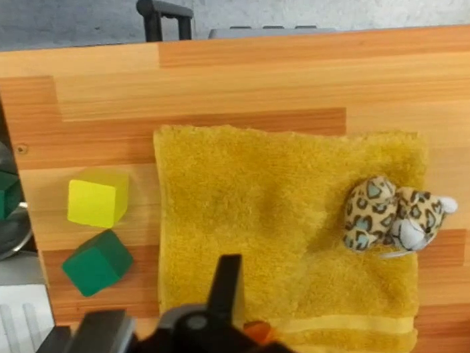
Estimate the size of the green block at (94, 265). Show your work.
Real size ~ 4.1 cm
Edge pixels: (73, 282), (123, 245)
Size in the image = sqrt((123 - 73)**2 + (282 - 245)**2) = 62 px
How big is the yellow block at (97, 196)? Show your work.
Real size ~ 3.8 cm
Edge pixels: (95, 226), (100, 169)
Size in the image = sqrt((100 - 95)**2 + (226 - 169)**2) = 57 px
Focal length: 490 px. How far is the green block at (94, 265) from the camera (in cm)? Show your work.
Distance = focal length * real size / size in the image = 490 * 4.1 / 62 = 32.4 cm
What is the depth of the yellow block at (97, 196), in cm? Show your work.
Distance = focal length * real size / size in the image = 490 * 3.8 / 57 = 32.7 cm
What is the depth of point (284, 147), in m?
0.321
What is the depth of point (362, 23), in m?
0.885
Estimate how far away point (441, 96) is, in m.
0.313
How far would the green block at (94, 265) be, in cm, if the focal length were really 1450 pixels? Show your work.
Distance = focal length * real size / size in the image = 1450 * 4.1 / 62 = 95.9 cm
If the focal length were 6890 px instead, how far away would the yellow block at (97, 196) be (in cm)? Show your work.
Distance = focal length * real size / size in the image = 6890 * 3.8 / 57 = 459.3 cm
